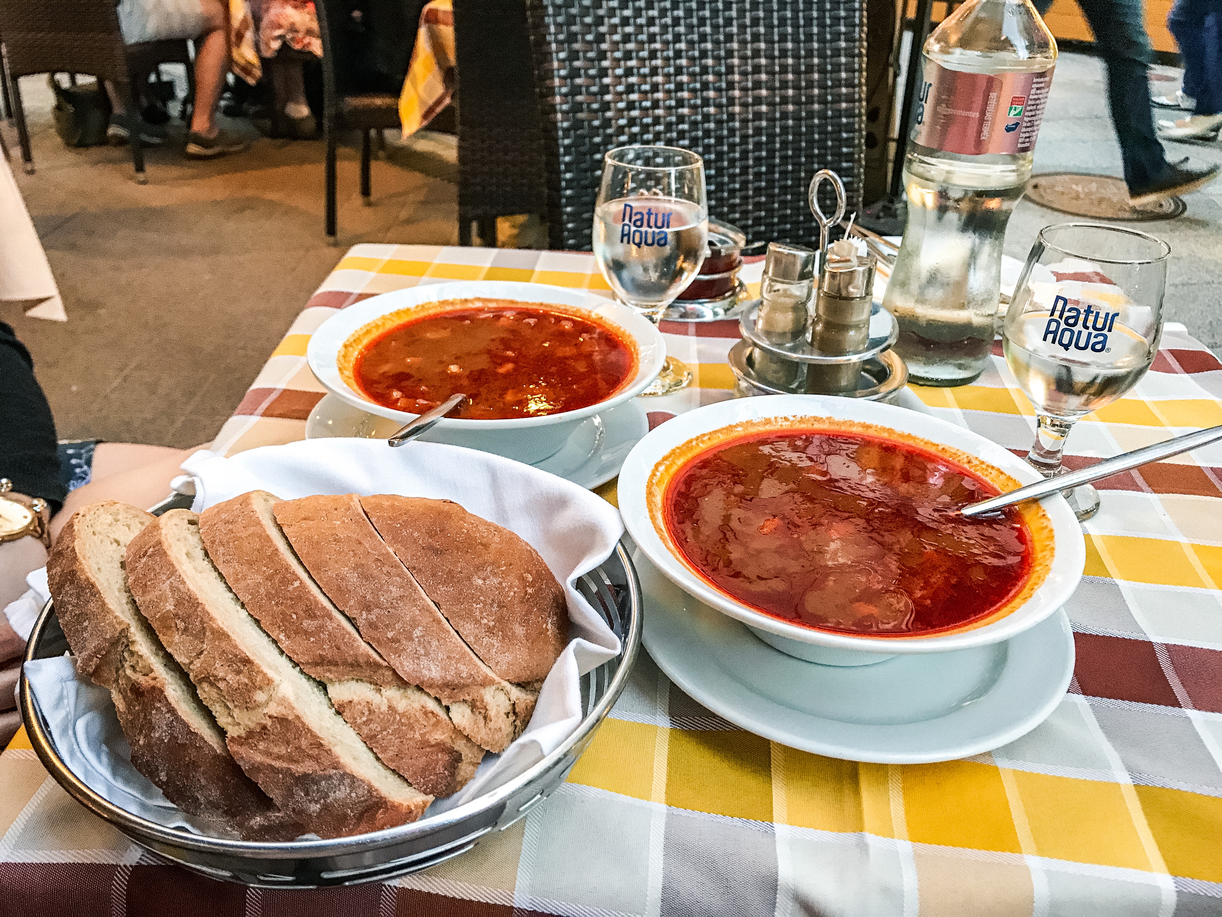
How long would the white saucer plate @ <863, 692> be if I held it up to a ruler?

6.5 inches, roughly.

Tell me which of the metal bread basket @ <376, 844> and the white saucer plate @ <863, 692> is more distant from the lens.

The more distant is the white saucer plate.

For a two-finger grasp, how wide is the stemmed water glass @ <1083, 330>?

I'd put it at 3.0 inches.

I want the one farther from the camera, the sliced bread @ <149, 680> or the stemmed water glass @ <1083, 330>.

That's the stemmed water glass.

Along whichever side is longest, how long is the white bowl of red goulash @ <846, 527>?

Best guess, 8.2 inches.

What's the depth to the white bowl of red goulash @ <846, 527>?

About 21.7 inches from the camera.

